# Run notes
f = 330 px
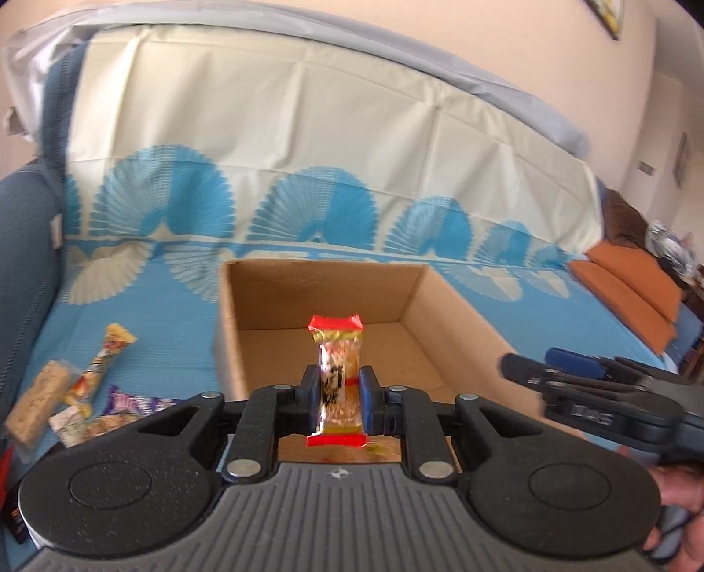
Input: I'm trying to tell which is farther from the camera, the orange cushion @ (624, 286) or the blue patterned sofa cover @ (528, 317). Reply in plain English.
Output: Of the orange cushion @ (624, 286) and the blue patterned sofa cover @ (528, 317), the more remote from the camera is the orange cushion.
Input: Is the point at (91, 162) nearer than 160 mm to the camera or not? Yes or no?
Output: No
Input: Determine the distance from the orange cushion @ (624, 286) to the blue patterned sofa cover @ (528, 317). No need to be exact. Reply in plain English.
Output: Straight-line distance, the orange cushion @ (624, 286) to the blue patterned sofa cover @ (528, 317): 663 mm.
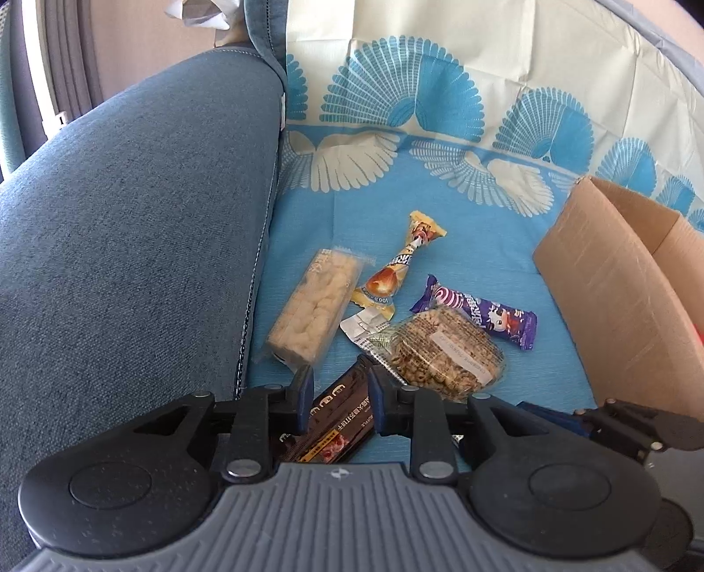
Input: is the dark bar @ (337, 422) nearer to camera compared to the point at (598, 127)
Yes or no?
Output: Yes
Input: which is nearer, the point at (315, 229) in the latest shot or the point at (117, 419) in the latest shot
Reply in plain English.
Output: In the depth comparison of the point at (315, 229) in the latest shot and the point at (117, 419) in the latest shot, the closer one is the point at (117, 419) in the latest shot.
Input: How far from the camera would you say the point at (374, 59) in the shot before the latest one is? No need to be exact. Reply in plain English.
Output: The distance between the lens and the point at (374, 59) in the shot before the latest one is 533 mm.
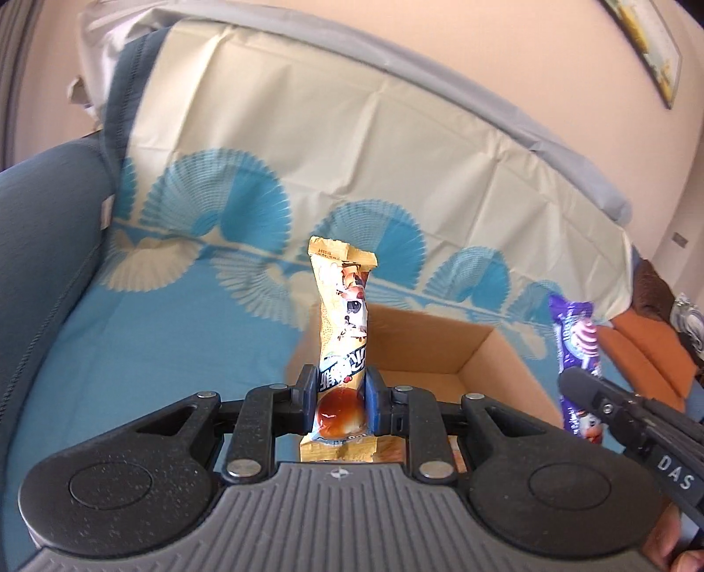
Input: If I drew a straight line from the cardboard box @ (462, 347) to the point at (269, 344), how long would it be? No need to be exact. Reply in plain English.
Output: A string stretched from the cardboard box @ (462, 347) to the point at (269, 344) would measure 280 mm.
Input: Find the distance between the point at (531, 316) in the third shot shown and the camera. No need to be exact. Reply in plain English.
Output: Along the camera's viewing axis, the point at (531, 316) in the third shot shown is 869 mm out.
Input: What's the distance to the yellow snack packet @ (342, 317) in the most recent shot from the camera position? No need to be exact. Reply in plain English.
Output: The photo places the yellow snack packet @ (342, 317) in the most recent shot at a depth of 147 mm.
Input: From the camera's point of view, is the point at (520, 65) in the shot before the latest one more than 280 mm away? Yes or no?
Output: Yes
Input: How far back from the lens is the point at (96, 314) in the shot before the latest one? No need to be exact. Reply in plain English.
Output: The camera sees the point at (96, 314) in the shot before the latest one at a depth of 85 mm.
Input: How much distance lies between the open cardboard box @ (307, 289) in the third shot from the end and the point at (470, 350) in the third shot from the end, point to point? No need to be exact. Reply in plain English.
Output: The actual distance between the open cardboard box @ (307, 289) in the third shot from the end and the point at (470, 350) in the third shot from the end is close to 215 mm.
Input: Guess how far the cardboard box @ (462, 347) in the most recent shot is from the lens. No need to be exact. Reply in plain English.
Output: The camera sees the cardboard box @ (462, 347) in the most recent shot at a depth of 462 mm.
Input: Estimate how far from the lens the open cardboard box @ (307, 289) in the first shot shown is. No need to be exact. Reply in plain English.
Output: The distance between the lens and the open cardboard box @ (307, 289) in the first shot shown is 387 mm.
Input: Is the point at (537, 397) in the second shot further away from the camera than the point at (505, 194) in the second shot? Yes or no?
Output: No
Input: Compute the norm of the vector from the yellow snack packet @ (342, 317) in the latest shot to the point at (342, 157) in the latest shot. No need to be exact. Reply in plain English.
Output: The vector from the yellow snack packet @ (342, 317) in the latest shot to the point at (342, 157) in the latest shot has a length of 476 mm.
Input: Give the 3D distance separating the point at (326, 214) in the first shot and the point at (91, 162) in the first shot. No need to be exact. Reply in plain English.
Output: The 3D distance between the point at (326, 214) in the first shot and the point at (91, 162) in the first shot comes to 451 mm.
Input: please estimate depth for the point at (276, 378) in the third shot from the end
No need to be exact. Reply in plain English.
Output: Relative to the camera, the point at (276, 378) in the third shot from the end sits at a depth of 350 mm.
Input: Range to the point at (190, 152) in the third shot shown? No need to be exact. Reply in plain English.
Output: The point at (190, 152) in the third shot shown has a depth from the camera of 451 mm.
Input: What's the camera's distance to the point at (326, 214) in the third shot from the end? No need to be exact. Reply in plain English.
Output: Judging by eye, the point at (326, 214) in the third shot from the end is 622 mm from the camera.
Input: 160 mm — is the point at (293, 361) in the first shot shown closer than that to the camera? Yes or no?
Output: No
